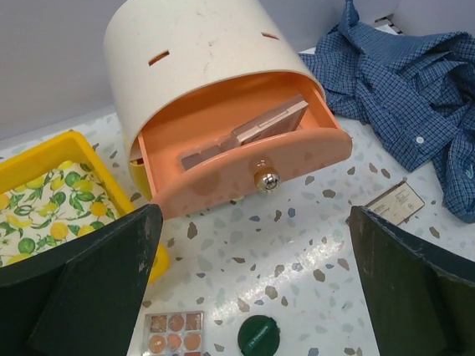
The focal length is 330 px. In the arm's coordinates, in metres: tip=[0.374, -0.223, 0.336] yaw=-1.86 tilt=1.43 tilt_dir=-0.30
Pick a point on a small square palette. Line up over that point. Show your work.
Small square palette: at (173, 334)
Where the gripper would land: (238, 316)
Gap right in the picture ≈ -0.077 m
Gap up in the picture ≈ -0.021 m
Picture right, in the arm's axes = (cos(yaw), sin(yaw)) = (cos(-1.86), sin(-1.86)) = (-0.285, -0.958)
Picture up, in the arm's axes = (-sin(yaw), cos(yaw)) = (0.958, -0.285)
Move = gap right * picture right + gap up * picture up = -0.077 * (-0.285, -0.958) + (-0.021) * (0.958, -0.285) = (0.002, 0.080) m
New position = tip + move = (0.374, -0.223) + (0.002, 0.080) = (0.376, -0.143) m
Distance to move = sqrt(0.002^2 + 0.080^2) = 0.080 m
Already lined up (within 0.02 m)? 0.080 >= 0.02, so no
